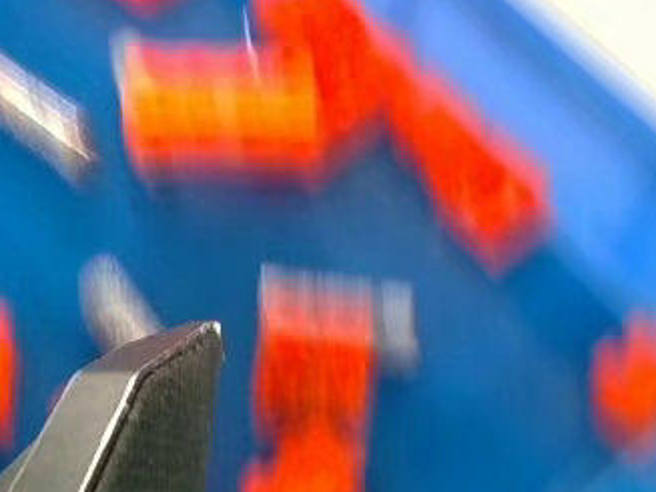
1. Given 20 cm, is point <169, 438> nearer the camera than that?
Yes
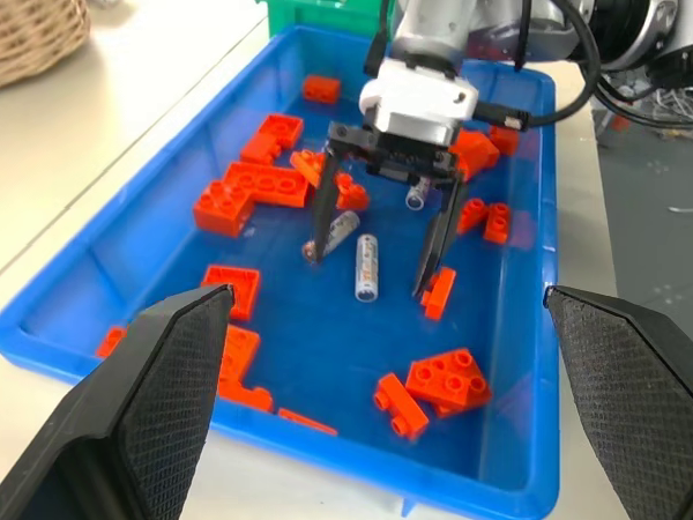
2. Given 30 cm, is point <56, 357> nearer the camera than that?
Yes
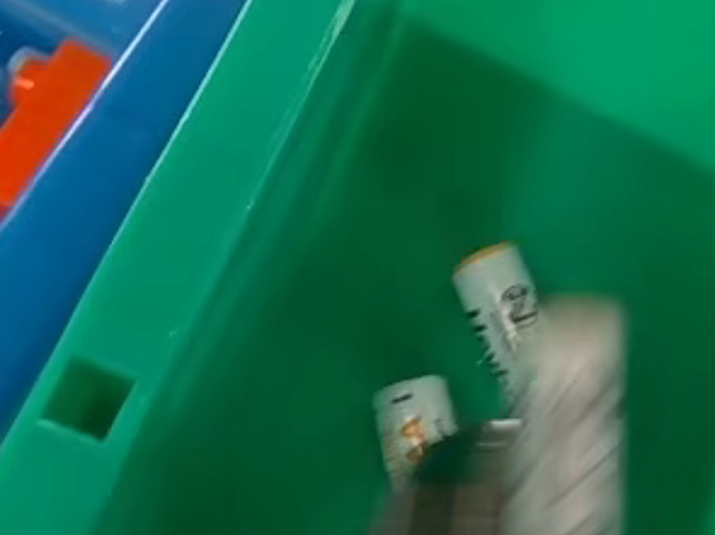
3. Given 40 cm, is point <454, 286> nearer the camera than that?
Yes
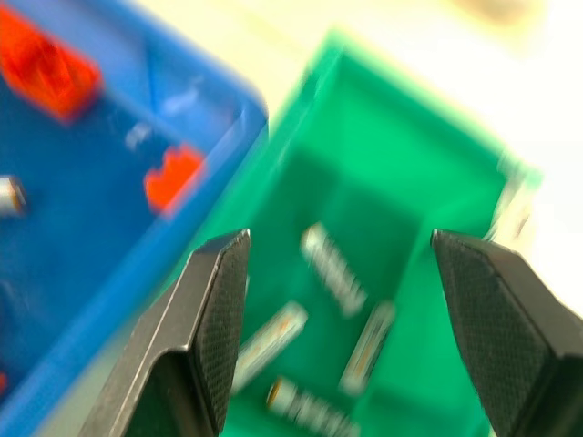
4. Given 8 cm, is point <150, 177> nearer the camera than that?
No
